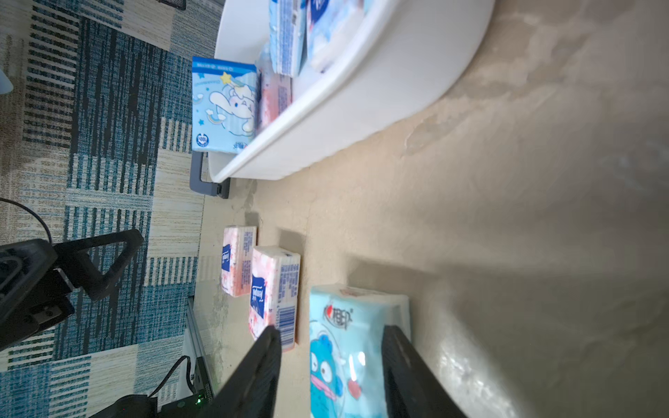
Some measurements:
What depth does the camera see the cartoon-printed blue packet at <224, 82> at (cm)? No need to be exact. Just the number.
21
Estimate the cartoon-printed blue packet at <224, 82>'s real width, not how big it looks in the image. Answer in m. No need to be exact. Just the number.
0.05
